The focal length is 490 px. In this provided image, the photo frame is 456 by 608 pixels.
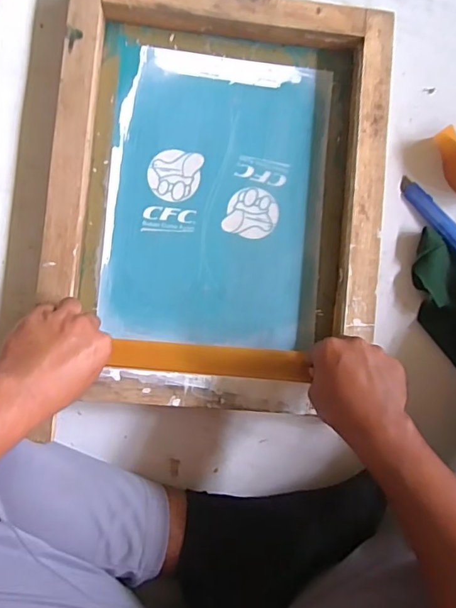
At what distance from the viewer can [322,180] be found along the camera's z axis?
1.916 ft

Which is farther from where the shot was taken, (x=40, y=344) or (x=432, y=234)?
(x=432, y=234)

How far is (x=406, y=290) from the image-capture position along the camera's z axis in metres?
0.590

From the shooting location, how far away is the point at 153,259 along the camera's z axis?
57.5 cm

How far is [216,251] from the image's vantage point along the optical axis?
0.582 m

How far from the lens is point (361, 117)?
55.1cm

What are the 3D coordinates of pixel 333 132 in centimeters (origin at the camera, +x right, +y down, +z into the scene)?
(12.9, -21.0, 58.3)

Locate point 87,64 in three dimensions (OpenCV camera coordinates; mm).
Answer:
(-156, -268, 530)

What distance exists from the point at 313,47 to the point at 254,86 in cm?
8.6

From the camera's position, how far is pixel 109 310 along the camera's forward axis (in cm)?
56.9

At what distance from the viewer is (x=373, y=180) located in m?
0.551

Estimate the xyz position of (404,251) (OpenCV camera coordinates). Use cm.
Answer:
(21.6, -6.5, 59.0)

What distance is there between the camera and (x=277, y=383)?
54.9 centimetres

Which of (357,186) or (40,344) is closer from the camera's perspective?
(40,344)

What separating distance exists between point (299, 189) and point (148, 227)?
0.189 m

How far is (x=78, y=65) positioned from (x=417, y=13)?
42.7cm

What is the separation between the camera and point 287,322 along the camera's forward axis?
58.3 centimetres

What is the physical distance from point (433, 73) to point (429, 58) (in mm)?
20

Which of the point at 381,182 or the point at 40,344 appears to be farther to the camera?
the point at 381,182

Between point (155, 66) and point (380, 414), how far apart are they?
464mm

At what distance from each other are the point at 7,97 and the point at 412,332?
558 millimetres
